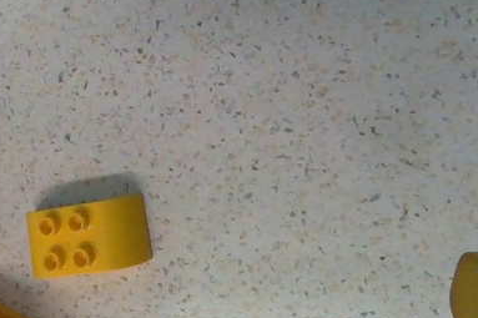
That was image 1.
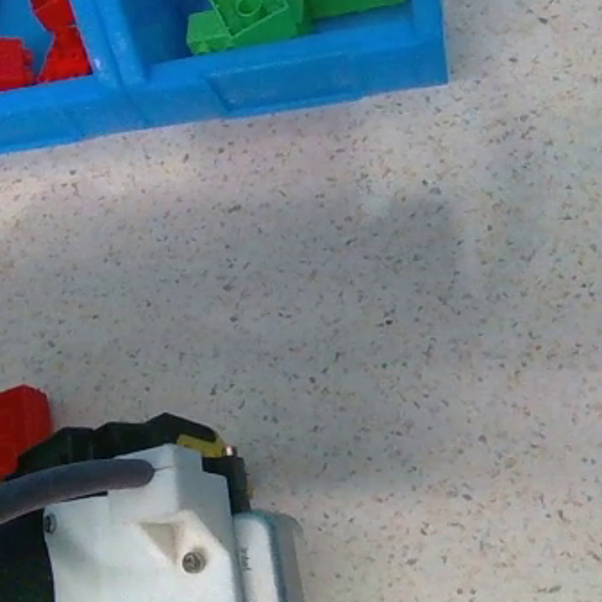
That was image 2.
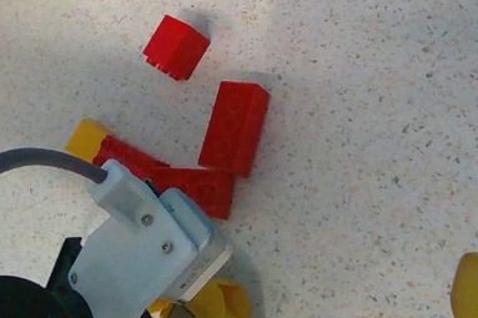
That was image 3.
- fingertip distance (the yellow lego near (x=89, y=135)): 33.9 cm
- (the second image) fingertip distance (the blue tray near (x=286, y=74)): 27.0 cm
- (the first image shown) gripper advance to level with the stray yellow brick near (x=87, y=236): 10.2 cm
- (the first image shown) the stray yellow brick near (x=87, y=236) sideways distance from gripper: 5.3 cm to the left
